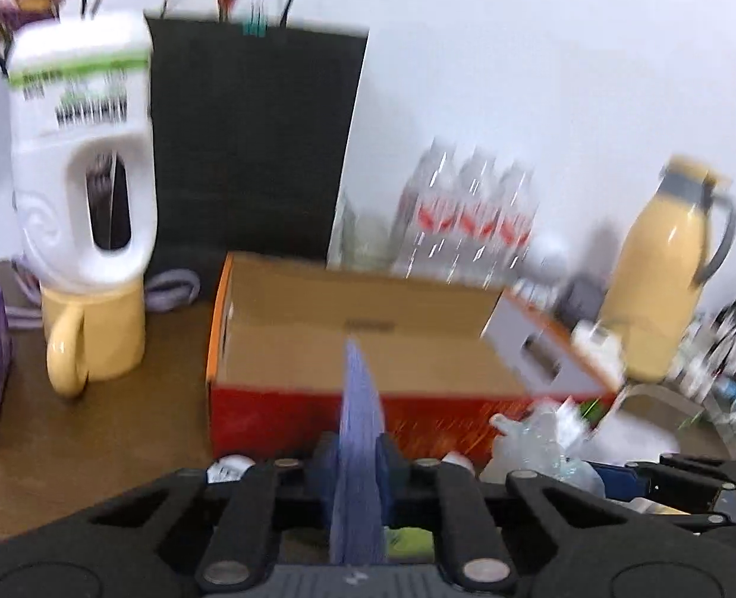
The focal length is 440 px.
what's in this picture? A gripper holds a thin light purple item in front of an open red and orange box on a cluttered brown table.
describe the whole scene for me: A black gripper has a thin purplish item between its fingers, with an open, apparently empty cardboard box just beyond it. To the left a white plastic jug sits above a yellow mug, and a dark panel or bag stands behind. Clear bottles with red and white labels, a yellow jug-shaped flask and assorted clutter are toward the right, against a pale wall.
What's the distance to the spot at pixel (x=647, y=481) from the camera position, in millimeters? 194 mm.
Camera distance of the brown counter at pixel (x=63, y=458), in millimeters? 235 mm.
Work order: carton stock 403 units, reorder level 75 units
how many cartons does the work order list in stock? 403 units
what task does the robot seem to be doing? Probably putting the held item in the box
